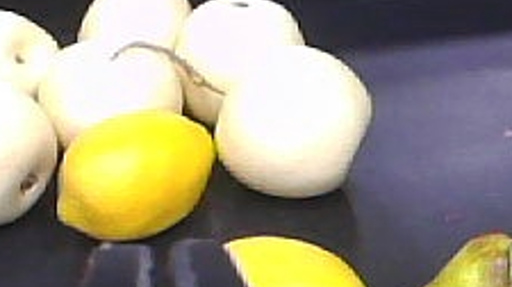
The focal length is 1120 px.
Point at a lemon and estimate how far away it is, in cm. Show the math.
Location: (135, 174)
Edge pixels: (58, 175), (210, 175)
Apparent size = 210 − 58 = 152 px
Physical size ≈ 8.1 cm
Distance = focal length × physical size / apparent size = 1120 × 8.1 / 152 = 59.7 cm
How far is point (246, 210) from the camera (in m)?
0.609
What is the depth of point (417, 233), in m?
0.573
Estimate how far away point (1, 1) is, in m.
0.833
